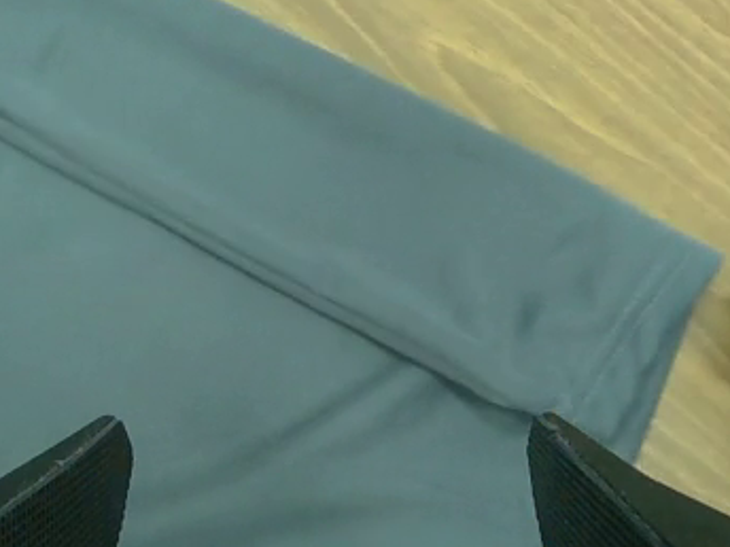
Figure out the distance from the fingertips to the grey cloth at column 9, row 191. Use a full sentence. -> The grey cloth is located 21.0 centimeters from the end effector's fingertips.
